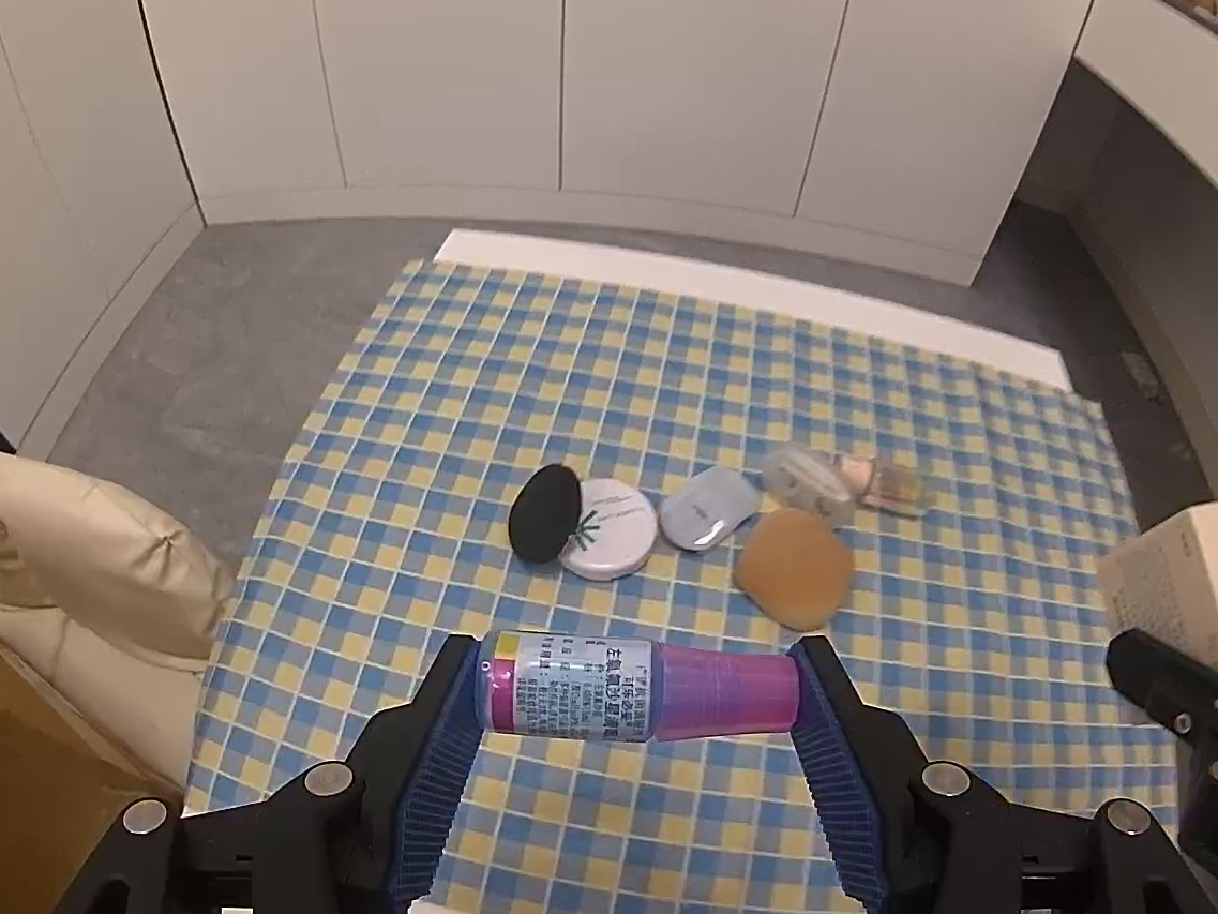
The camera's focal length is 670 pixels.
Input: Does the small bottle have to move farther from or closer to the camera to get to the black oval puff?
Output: farther
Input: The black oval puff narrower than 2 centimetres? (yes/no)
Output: No.
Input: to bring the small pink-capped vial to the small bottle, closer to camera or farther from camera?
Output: closer
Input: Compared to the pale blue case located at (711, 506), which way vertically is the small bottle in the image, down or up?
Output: down
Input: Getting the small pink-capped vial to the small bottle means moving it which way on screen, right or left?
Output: left
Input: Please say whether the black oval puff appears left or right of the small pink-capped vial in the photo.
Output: left
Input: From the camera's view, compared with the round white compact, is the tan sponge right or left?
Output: right
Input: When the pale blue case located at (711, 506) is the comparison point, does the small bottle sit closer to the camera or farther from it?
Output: closer
